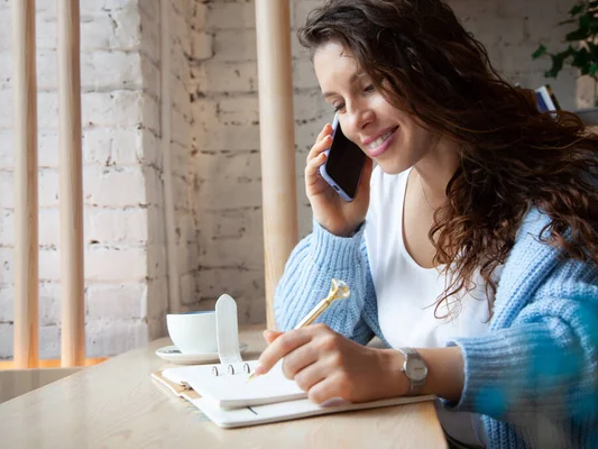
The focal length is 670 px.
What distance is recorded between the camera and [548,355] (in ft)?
2.22

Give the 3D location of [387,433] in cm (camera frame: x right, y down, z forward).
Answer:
(7, 16, 52)

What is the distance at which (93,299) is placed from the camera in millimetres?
1448

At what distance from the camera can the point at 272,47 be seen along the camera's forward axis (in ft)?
4.25

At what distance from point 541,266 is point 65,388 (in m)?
0.56

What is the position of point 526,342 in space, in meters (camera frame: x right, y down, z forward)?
(0.23, 0.12, 0.68)

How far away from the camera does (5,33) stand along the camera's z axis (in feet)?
4.83

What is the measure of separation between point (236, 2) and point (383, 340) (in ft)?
3.67

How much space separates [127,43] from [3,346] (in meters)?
0.71

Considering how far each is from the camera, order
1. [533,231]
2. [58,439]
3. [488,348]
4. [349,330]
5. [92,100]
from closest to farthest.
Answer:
1. [58,439]
2. [488,348]
3. [533,231]
4. [349,330]
5. [92,100]

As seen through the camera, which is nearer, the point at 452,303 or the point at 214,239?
the point at 452,303

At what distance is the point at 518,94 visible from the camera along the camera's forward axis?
986 mm

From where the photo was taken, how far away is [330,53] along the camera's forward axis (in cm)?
94

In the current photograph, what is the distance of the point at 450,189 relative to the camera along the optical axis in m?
1.00

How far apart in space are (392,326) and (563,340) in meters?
0.36

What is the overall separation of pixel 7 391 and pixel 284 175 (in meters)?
0.62

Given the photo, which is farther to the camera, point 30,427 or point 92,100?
point 92,100

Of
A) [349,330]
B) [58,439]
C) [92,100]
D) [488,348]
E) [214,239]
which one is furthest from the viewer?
[214,239]

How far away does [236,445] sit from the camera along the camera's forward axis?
500 millimetres

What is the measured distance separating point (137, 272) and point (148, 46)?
50 centimetres

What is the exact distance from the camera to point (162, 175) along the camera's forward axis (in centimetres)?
157

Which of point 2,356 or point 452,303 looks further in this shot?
point 2,356

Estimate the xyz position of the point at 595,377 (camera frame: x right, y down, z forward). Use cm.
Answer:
(31, 16, 69)
